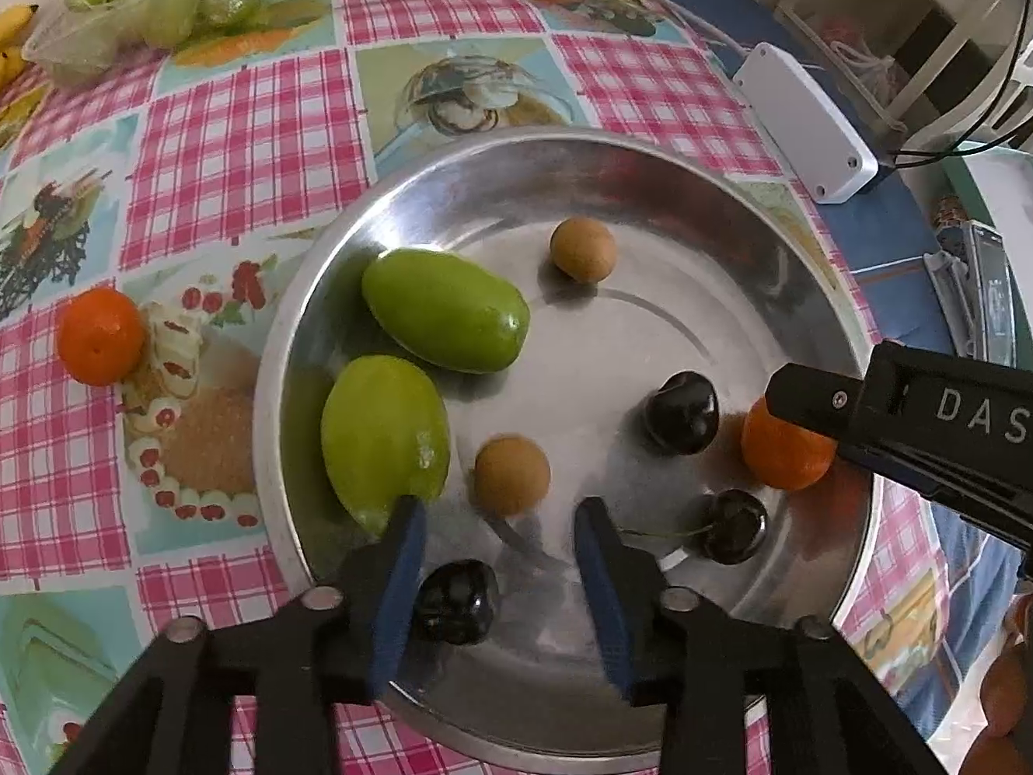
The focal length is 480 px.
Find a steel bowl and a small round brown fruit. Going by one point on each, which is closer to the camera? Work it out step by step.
Steel bowl: pixel (709, 289), depth ~ 19.2 cm
Small round brown fruit: pixel (510, 468), depth ~ 14.3 cm
Compare the depths: 14.3 < 19.2
Answer: small round brown fruit
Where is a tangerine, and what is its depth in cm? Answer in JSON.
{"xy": [99, 342], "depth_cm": 12.3}
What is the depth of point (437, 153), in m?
0.16
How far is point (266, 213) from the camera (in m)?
0.17
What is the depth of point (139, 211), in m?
0.17
